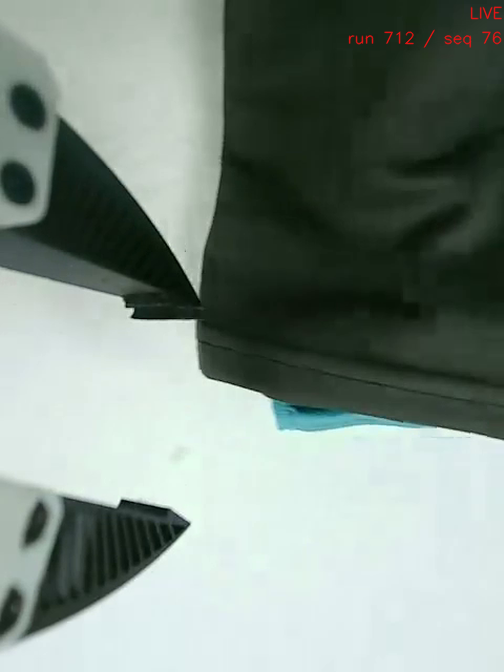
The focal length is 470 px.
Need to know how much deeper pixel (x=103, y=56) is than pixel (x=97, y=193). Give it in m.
0.110 metres
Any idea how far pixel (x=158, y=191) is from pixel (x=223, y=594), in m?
0.178 metres
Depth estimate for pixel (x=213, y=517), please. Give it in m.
0.208 metres
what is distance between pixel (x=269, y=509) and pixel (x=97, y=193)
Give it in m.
0.157 metres
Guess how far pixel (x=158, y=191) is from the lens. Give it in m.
0.200 metres
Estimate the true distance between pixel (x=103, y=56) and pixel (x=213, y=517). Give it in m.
0.202 metres
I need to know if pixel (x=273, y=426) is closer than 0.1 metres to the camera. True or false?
False
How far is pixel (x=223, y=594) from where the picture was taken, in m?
0.211 metres
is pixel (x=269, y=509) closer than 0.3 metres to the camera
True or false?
True
